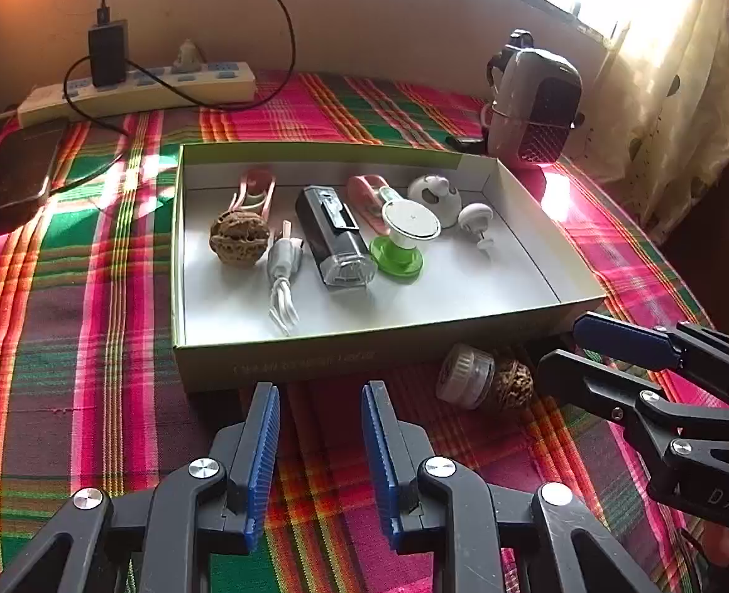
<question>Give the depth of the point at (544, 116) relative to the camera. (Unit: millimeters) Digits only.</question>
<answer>327</answer>
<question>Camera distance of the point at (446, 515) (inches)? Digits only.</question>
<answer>2.7</answer>
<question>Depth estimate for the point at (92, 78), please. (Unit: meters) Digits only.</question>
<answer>0.289</answer>
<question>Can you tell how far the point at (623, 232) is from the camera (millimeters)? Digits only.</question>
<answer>377</answer>
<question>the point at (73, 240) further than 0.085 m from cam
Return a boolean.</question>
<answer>True</answer>
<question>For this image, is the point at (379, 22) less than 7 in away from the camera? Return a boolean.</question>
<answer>False</answer>
